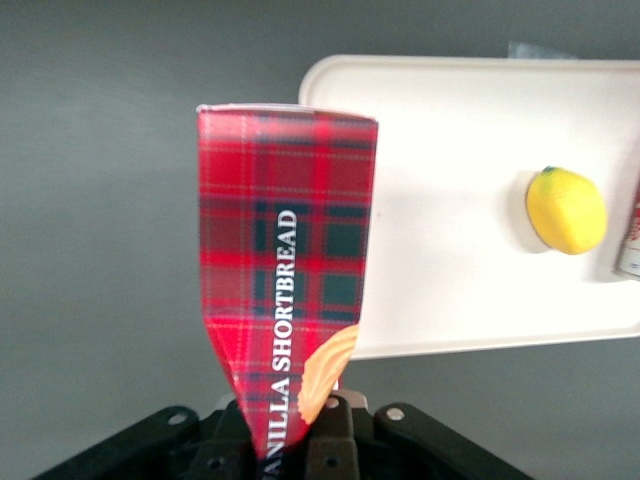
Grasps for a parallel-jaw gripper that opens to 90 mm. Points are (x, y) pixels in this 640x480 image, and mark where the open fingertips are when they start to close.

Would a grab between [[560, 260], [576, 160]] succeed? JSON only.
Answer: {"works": true}

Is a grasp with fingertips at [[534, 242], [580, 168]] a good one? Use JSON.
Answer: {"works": true}

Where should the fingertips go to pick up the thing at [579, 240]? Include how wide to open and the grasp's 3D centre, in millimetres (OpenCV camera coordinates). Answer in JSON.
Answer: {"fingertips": [[541, 251], [579, 167]], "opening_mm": 78, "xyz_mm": [208, -31, 339]}

